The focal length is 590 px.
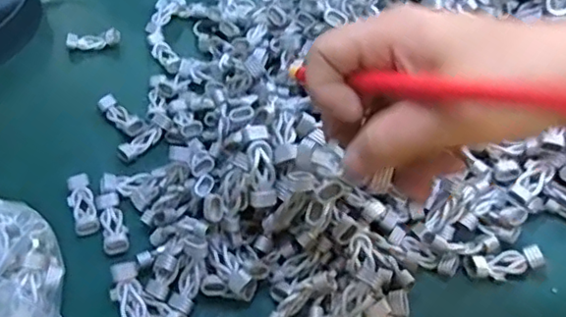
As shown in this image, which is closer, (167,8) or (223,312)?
(223,312)

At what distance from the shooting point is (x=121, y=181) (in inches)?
15.47

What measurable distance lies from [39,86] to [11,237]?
0.179 m

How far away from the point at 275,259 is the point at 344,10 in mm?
164

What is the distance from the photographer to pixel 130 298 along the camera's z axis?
335mm

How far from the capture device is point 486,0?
1.242ft

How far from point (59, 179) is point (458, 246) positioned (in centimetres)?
27.0

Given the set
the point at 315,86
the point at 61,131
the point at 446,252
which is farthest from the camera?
the point at 61,131

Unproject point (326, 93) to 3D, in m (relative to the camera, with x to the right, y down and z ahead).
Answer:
(0.019, -0.029, 0.268)

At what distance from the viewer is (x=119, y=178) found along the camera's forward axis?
15.51 inches

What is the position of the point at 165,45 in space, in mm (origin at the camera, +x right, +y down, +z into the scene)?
(-97, -93, 481)

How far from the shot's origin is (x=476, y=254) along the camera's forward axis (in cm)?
35.8

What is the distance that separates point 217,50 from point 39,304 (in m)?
0.245

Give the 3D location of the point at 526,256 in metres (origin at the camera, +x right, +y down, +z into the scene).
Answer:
(0.145, 0.059, 0.362)

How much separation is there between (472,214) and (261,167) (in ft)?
0.445

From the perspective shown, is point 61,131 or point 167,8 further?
point 167,8

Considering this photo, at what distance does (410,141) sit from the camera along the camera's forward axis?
9.50 inches

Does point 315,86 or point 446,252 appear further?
point 446,252

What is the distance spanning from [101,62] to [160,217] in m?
0.180

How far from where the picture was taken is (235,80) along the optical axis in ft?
1.343

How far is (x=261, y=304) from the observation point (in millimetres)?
344

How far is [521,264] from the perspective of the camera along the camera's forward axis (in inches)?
14.19

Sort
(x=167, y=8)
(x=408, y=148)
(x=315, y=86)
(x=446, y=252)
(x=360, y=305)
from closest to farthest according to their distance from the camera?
(x=408, y=148)
(x=315, y=86)
(x=360, y=305)
(x=446, y=252)
(x=167, y=8)
